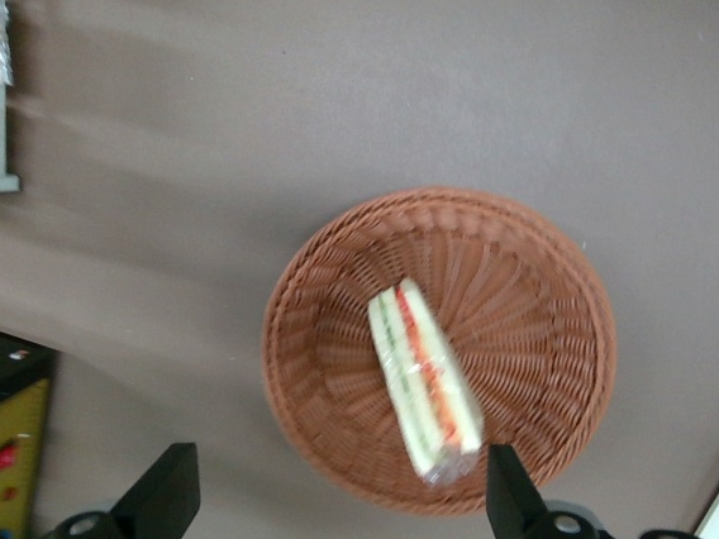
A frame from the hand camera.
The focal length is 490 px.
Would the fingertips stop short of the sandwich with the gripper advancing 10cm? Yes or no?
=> yes
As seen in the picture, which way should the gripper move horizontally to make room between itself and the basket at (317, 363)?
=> right
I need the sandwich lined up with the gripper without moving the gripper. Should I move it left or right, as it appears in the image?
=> left
